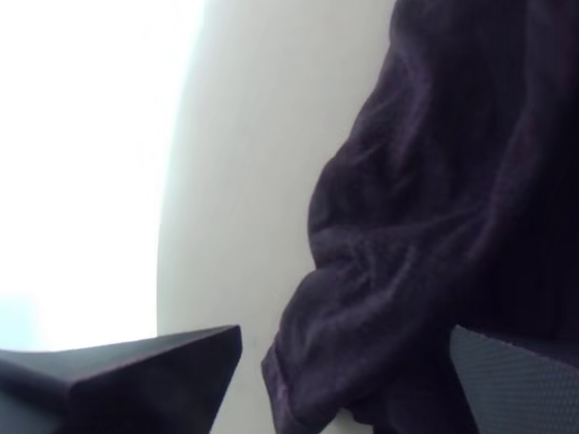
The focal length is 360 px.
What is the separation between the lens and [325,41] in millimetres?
235

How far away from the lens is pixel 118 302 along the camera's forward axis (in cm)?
48.6

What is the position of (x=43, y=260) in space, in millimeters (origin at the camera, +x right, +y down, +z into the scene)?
(-355, 53, 420)

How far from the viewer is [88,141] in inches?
18.30

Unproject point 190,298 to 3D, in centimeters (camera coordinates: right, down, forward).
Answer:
(-9.7, 7.6, 33.1)

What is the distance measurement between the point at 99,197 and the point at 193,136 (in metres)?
0.22

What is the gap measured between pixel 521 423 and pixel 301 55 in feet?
0.86

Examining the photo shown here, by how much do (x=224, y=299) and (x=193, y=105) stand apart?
216 millimetres

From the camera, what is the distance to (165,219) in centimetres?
39.0

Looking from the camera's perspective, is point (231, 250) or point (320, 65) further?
point (231, 250)

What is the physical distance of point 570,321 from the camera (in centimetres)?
10.1

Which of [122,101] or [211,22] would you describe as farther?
[122,101]

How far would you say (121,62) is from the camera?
1.603 ft

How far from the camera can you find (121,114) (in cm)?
49.4

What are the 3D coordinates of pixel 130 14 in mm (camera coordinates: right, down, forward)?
(-278, -340, 489)

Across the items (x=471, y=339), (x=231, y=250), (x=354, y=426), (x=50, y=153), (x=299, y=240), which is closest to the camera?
(x=471, y=339)

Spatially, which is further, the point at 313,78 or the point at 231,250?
the point at 231,250

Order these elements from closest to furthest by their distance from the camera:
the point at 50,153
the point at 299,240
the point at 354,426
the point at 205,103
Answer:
the point at 354,426 < the point at 299,240 < the point at 205,103 < the point at 50,153

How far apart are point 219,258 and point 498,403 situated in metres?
0.26

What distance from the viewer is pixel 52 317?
419 mm

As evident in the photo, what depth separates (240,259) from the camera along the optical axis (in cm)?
27.5

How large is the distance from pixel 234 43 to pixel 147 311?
15.50 inches

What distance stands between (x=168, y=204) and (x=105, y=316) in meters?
0.23
